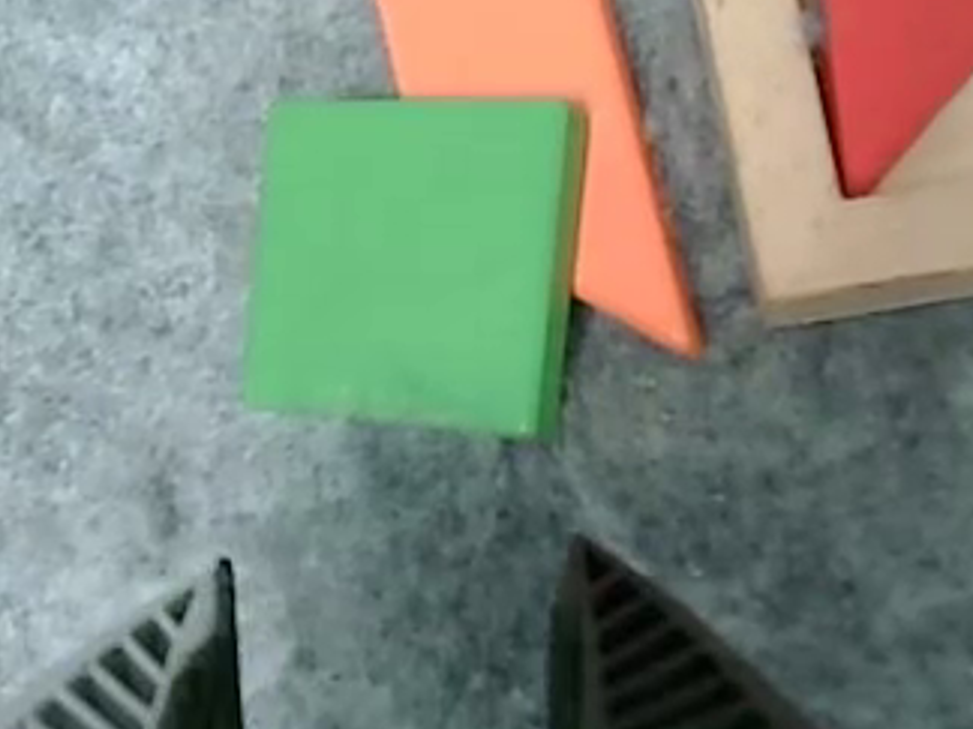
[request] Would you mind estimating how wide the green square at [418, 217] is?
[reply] 3.4 cm
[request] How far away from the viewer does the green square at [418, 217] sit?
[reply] 14.4 cm
